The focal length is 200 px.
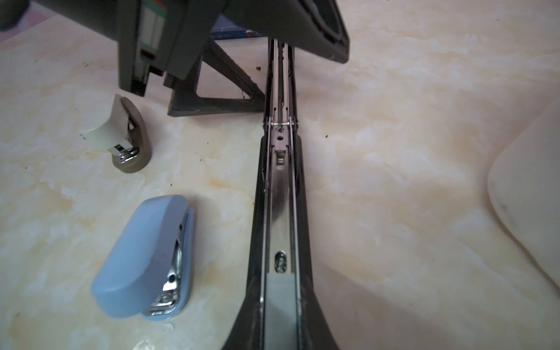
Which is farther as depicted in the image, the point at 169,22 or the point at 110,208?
the point at 110,208

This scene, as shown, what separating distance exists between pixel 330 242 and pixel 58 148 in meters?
0.255

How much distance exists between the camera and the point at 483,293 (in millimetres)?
100

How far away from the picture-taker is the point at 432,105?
165mm

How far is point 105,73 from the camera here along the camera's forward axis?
243mm

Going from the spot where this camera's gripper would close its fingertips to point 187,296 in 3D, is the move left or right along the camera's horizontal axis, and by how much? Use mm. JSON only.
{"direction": "left", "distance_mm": 51}

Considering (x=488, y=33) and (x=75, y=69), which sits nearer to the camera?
(x=488, y=33)

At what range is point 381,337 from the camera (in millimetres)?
95

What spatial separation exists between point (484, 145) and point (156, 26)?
208 millimetres

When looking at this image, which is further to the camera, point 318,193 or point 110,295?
point 318,193

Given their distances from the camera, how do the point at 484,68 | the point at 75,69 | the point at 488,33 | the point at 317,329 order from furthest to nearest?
1. the point at 75,69
2. the point at 488,33
3. the point at 484,68
4. the point at 317,329

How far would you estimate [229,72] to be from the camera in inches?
6.34

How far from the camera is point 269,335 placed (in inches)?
2.82

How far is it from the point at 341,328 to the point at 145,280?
0.094m

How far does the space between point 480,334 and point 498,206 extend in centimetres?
6.3

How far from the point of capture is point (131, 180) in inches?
6.21

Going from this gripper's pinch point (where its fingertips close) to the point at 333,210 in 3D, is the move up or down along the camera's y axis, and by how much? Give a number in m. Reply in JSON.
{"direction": "up", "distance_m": 0.029}

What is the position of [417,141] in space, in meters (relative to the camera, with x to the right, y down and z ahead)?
(0.105, -0.024, 0.149)

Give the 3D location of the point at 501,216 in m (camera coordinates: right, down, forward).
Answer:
(0.125, 0.022, 0.109)

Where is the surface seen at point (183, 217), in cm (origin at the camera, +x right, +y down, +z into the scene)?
(-5.9, 2.5, 12.2)

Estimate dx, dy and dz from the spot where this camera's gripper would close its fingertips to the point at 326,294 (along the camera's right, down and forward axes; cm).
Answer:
(2.7, 0.9, 1.1)

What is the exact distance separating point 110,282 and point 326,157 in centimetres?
13.7

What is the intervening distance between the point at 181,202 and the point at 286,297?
83 mm

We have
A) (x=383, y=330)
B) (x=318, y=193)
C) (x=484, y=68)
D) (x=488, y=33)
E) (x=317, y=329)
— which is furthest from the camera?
(x=488, y=33)

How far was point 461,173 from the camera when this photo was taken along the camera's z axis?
13.3 cm

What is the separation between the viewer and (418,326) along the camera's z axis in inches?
3.76

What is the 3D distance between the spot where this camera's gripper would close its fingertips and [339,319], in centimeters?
3.7
